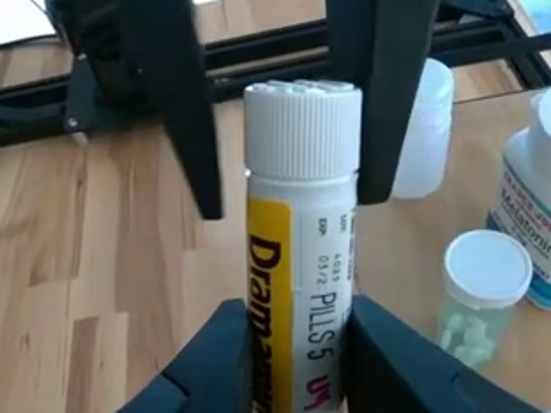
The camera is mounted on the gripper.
Input: I'm trying to tell which is farther from the camera, pixel (528, 382) or pixel (37, 69).
Output: pixel (37, 69)
Input: quick check: pixel (302, 41) or pixel (467, 288) closer to cam?
Output: pixel (467, 288)
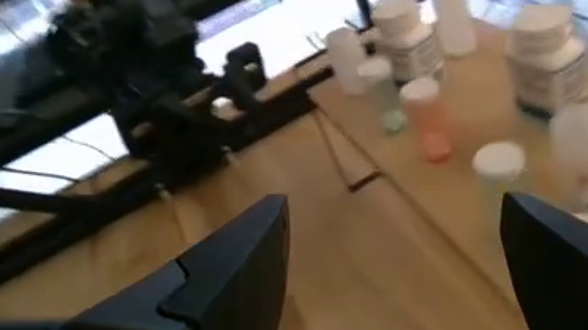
Input: I'm trying to tell which is farther from the camera, pixel (21, 35) or pixel (111, 291).
Output: pixel (21, 35)
Input: quick check: pixel (133, 168) or pixel (70, 285) closer to cam?
Output: pixel (70, 285)
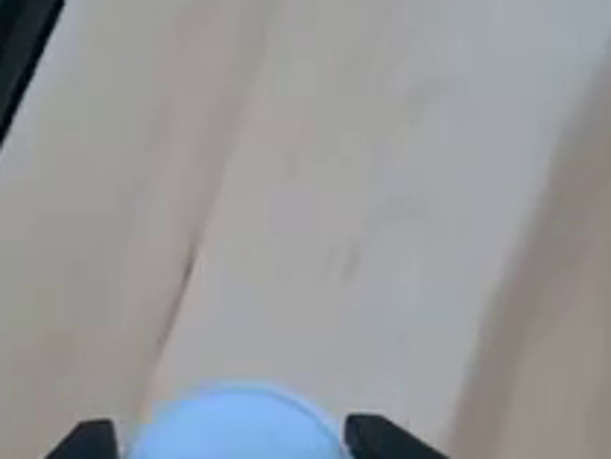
Input: I'm trying to tell which is farther from the camera, pixel (171, 343) or pixel (323, 428).
Output: pixel (171, 343)
Input: quick check: pixel (495, 68) or pixel (445, 422) closer to cam?
Output: pixel (445, 422)
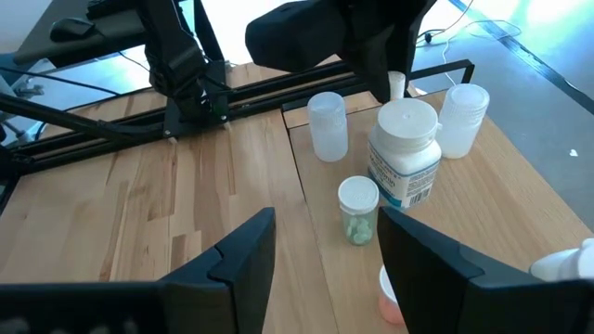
Input: I'm trying to tell which is farther from the camera, pixel (195, 103) or pixel (296, 207).
Output: pixel (195, 103)
Input: quick check: pixel (554, 72) or pixel (351, 149) closer to cam?
Output: pixel (351, 149)
